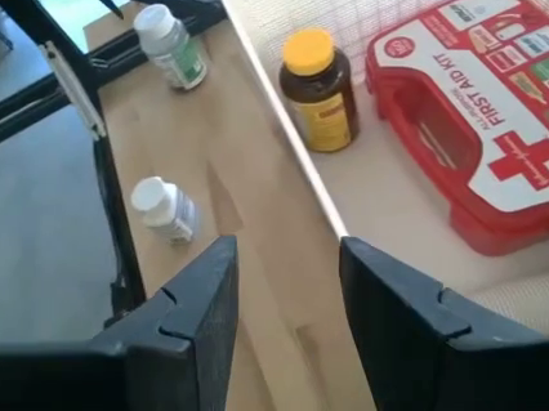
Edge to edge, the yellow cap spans 5 centimeters.
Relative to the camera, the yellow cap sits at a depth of 39 centimeters.
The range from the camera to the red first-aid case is 36 centimeters.
